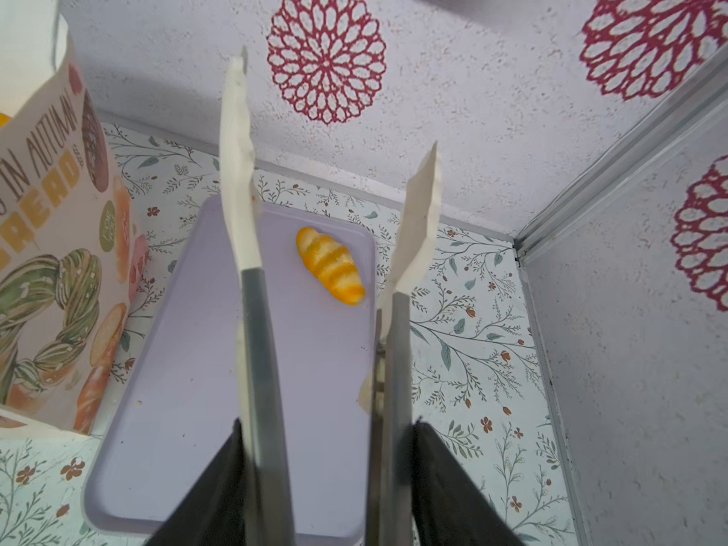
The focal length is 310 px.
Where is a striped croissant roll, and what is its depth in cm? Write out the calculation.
Position in the image: (327, 258)
Edges: (300, 230), (364, 297)
Span in the image = √((364 - 300)² + (297 - 230)²) = 93 px
Actual span ≈ 12.8 cm
Depth = focal length × actual span / span in the image = 310 × 12.8 / 93 = 42.7 cm
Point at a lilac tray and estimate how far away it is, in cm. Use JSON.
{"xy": [170, 429], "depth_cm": 31.2}
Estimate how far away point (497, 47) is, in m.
0.392
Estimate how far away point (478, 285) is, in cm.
51.2
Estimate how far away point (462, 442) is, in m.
0.375
